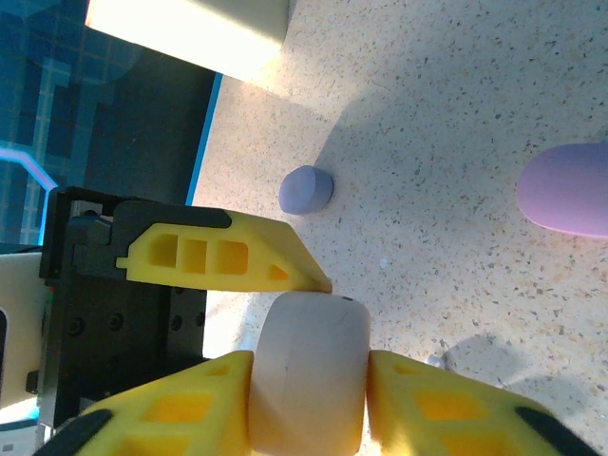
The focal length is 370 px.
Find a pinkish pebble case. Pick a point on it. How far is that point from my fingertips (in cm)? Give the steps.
Where the fingertips would meet: at (310, 369), depth ≈ 9.3 cm
Pinkish pebble case: at (562, 185), depth ≈ 16.6 cm
Forward = object depth - fingertip depth = 16.6 - 9.3 = 7.3 cm
Right of the fingertips ≈ 11.5 cm
Down from the fingertips ≈ -5.5 cm
Total distance = √(forward² + right² + down²) = √(7.3² + 11.5² + (-5.5)²) = 14.7 cm
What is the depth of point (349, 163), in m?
0.329
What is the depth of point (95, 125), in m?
0.602
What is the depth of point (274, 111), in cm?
45.4
